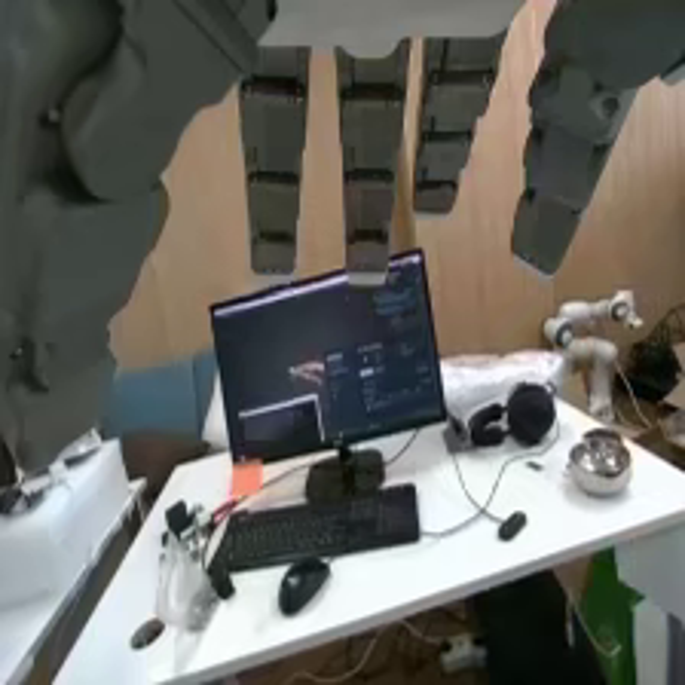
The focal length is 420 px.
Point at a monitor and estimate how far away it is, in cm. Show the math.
Position in the image: (325, 362)
Edges: (220, 380), (435, 347)
Size in pixels = sqrt((435 - 220)**2 + (380 - 347)**2) = 218 px
Real size ~ 53.4 cm
Depth = focal length * real size / size in pixels = 420 * 53.4 / 218 = 102.9 cm
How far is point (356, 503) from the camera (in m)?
0.938
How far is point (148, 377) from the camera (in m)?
2.532
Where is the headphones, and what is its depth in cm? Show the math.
Position in the image: (530, 414)
Edges: (475, 414), (555, 414)
Size in pixels = 555 - 475 = 80 px
Real size ~ 19.0 cm
Depth = focal length * real size / size in pixels = 420 * 19.0 / 80 = 99.8 cm
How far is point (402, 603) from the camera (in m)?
0.691
